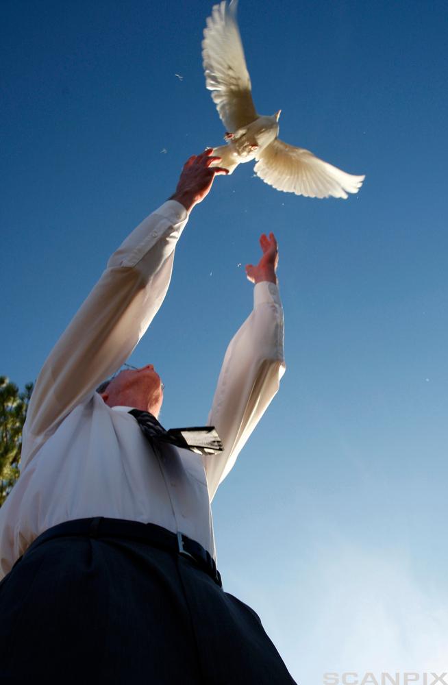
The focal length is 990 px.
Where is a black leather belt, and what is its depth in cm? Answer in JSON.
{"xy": [133, 533], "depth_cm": 207.9}
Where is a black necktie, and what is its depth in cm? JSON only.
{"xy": [180, 435], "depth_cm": 228.3}
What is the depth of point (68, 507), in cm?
211.1
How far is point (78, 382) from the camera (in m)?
2.44
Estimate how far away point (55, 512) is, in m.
2.12
